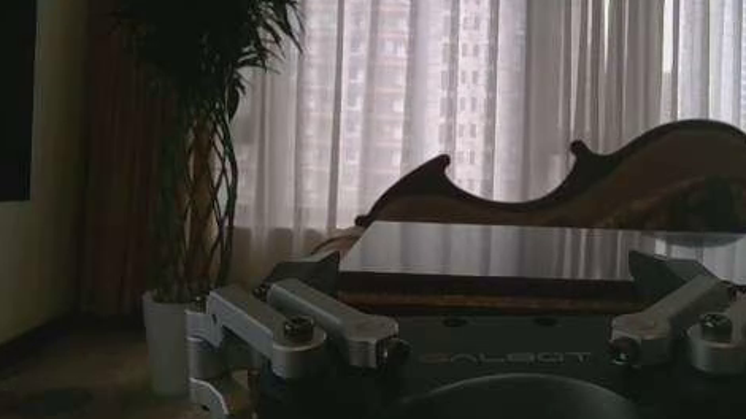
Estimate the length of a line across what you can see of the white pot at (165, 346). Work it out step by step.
Physical span ≈ 33.9 cm
Opposite edges: (165, 303), (165, 394)
Span in pixels = 394 - 303 = 91 px
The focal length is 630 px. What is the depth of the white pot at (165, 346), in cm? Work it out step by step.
Depth = focal length × physical span / span in pixels = 630 × 33.9 / 91 = 234.7 cm
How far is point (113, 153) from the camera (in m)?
2.875
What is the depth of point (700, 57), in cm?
314.0
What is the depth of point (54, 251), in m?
2.748
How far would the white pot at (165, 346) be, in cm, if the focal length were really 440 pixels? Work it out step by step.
Depth = focal length × physical span / span in pixels = 440 × 33.9 / 91 = 163.9 cm
